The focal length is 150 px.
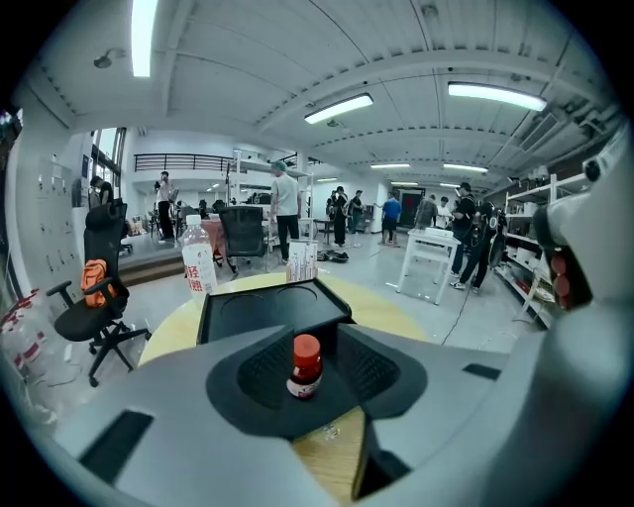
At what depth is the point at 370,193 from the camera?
4999 millimetres

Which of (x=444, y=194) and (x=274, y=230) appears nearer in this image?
(x=274, y=230)

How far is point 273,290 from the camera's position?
30.2cm

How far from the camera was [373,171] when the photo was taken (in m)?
4.77

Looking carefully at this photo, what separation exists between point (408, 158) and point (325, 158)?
2.73m

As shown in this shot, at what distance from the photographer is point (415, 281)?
204.1 cm

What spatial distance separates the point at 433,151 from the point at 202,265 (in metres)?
5.22

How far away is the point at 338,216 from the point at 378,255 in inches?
55.18

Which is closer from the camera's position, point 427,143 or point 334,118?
point 334,118

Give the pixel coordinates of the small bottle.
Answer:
(306, 367)

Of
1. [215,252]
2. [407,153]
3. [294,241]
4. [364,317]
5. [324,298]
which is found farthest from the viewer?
[407,153]

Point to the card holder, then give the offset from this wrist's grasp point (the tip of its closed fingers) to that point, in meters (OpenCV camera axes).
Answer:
(302, 260), offset (-0.053, -0.030, 0.361)

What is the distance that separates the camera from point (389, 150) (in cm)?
354.5

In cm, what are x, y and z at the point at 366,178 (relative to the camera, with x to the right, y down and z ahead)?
(177.2, -270.3, 492.1)

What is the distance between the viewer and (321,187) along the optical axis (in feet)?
17.07

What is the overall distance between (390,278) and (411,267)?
803mm

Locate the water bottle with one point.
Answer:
(199,266)

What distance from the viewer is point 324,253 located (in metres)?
2.84

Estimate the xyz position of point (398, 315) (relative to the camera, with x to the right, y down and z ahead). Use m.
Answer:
(0.212, 0.161, 0.343)

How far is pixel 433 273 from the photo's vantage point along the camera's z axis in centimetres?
232.8
